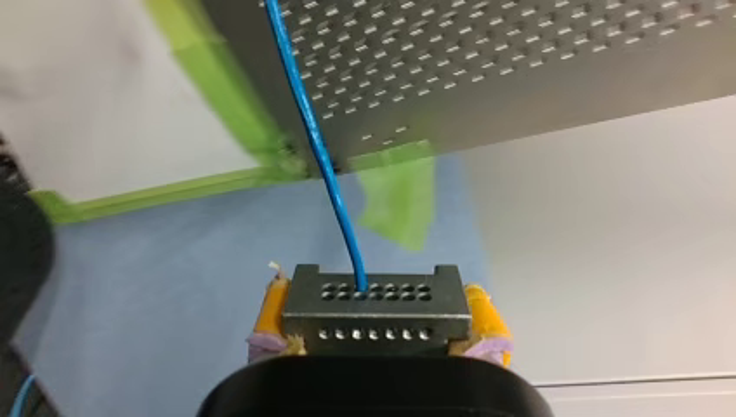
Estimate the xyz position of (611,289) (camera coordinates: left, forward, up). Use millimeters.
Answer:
(-303, 659, -83)

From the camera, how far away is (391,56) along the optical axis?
1.213 feet

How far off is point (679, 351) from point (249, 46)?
0.68m

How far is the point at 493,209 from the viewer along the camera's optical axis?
1.906 feet

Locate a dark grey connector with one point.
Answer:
(374, 308)

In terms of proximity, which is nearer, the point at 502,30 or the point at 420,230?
the point at 502,30

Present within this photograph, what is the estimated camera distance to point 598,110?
0.39 meters

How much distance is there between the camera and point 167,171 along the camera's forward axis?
50.7 cm

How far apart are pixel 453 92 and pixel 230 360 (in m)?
0.51

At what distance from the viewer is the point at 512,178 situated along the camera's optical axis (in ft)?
1.77

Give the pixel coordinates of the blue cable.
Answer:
(316,148)

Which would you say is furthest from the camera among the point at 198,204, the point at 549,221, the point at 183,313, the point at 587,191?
the point at 183,313

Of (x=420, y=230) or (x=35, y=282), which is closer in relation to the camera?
(x=420, y=230)

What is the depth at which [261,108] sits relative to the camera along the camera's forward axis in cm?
42.4

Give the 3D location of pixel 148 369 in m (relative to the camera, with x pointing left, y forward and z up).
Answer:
(0.312, 0.738, -0.205)

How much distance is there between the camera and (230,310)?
0.69 meters

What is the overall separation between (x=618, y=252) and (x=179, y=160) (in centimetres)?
49.3

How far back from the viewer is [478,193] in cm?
55.9

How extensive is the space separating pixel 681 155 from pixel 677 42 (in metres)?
0.18
